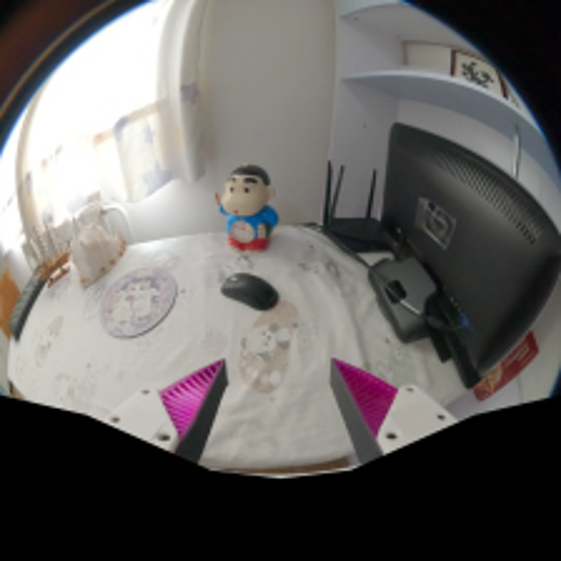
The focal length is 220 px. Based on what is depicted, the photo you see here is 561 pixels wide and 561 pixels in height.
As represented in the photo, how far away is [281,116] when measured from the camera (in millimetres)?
619

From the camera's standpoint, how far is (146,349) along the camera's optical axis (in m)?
0.36

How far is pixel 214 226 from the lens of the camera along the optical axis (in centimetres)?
89.7

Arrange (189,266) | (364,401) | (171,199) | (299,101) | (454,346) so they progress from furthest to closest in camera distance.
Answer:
(171,199) > (299,101) > (189,266) > (454,346) > (364,401)

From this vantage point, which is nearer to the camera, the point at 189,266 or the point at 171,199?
the point at 189,266

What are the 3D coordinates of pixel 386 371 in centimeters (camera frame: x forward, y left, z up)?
(35.1, -20.0, -17.4)

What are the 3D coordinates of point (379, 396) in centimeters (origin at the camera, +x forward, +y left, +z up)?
(9.3, -5.1, -6.1)

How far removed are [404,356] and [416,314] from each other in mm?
91

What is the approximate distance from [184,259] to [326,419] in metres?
0.51

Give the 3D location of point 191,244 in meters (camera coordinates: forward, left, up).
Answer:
(0.600, 0.261, 0.104)

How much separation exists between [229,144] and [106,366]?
0.78 meters

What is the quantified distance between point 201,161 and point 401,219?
0.64 meters

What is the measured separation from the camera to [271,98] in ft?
1.86

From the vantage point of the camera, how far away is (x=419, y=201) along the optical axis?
13.20 inches

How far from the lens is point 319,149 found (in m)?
0.71

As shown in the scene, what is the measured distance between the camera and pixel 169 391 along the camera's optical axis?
0.315 feet

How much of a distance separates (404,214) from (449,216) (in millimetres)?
159

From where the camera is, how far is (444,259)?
310mm

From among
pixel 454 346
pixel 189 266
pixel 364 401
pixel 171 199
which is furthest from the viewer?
pixel 171 199

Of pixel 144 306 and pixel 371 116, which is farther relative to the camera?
pixel 371 116

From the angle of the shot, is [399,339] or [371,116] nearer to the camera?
[399,339]

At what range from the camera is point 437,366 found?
34.9 centimetres

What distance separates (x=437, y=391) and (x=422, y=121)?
81.6cm
